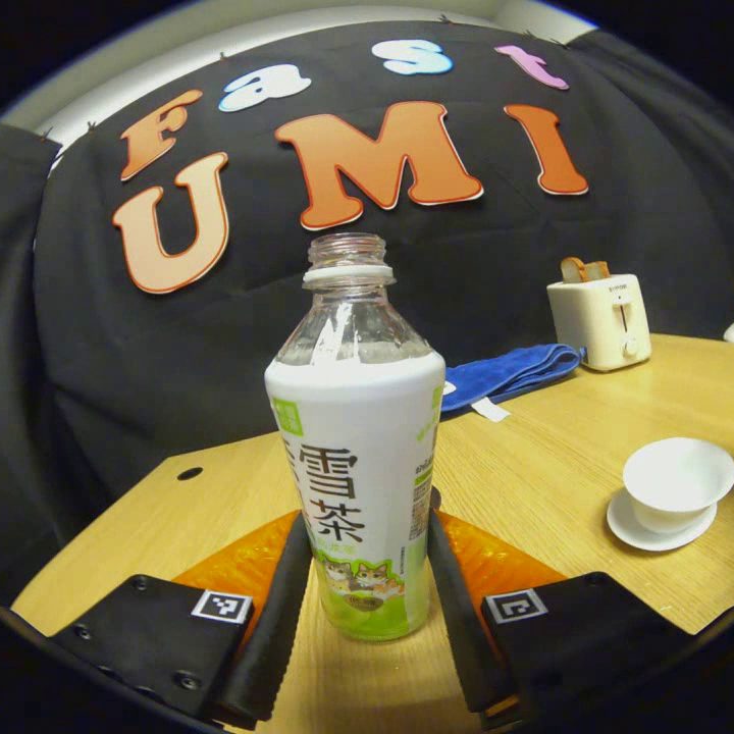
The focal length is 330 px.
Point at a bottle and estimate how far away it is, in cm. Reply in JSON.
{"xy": [355, 370], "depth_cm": 8.0}
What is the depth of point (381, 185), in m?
0.482
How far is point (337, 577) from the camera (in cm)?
10.4
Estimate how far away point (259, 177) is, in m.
0.482
